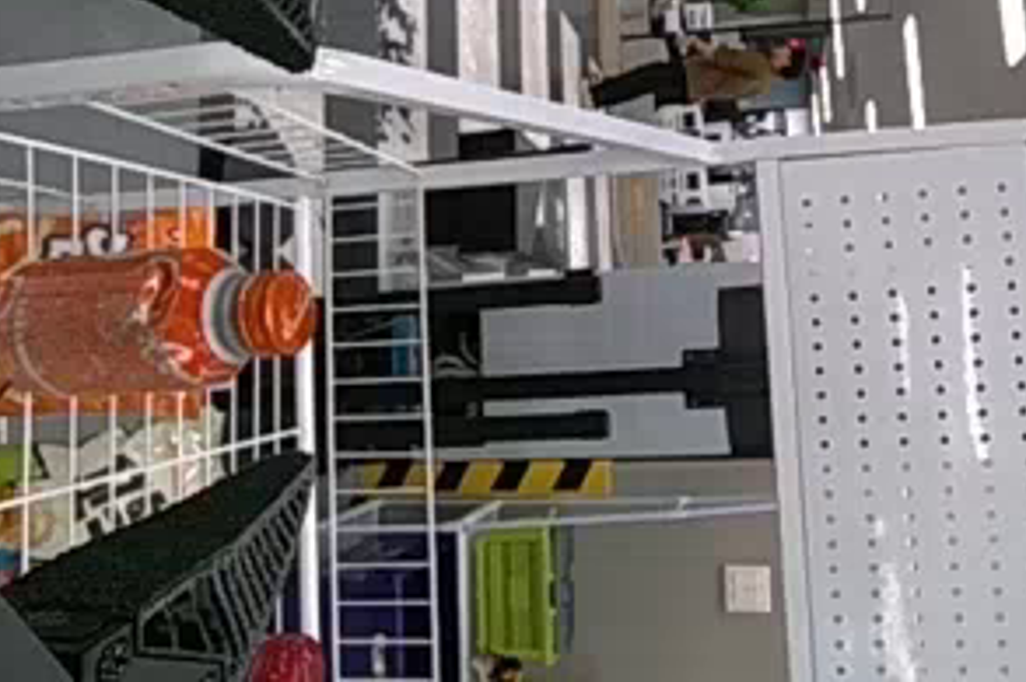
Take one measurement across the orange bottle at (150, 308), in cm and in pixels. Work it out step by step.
Actual size ≈ 5.9 cm
Opposite edges: (148, 255), (155, 391)
Apparent size = √((155 - 148)² + (391 - 255)²) = 136 px
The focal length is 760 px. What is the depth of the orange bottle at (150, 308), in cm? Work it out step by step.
Distance from the camera = focal length · actual size / apparent size = 760 · 5.9 / 136 = 33.0 cm
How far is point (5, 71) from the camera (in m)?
0.322
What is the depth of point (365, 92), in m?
0.336
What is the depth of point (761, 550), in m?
2.043
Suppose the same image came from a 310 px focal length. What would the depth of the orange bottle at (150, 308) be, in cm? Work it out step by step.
Distance from the camera = focal length · actual size / apparent size = 310 · 5.9 / 136 = 13.4 cm
